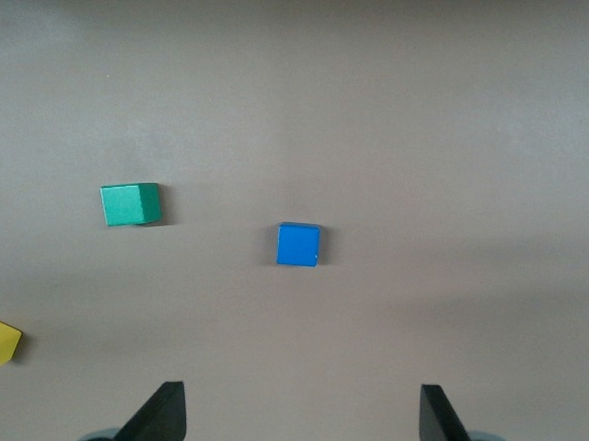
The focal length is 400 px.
If a tool sweeps the blue block seen at 297,238 leftward in the camera image, does the blue block seen at 297,238 get closer to the green cube seen at 129,203? Return JSON.
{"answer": "yes"}
If the blue block seen at 297,238 were packed so it is in the same image column as the green cube seen at 129,203, would that mean pushing it right? Return JSON.
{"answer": "no"}
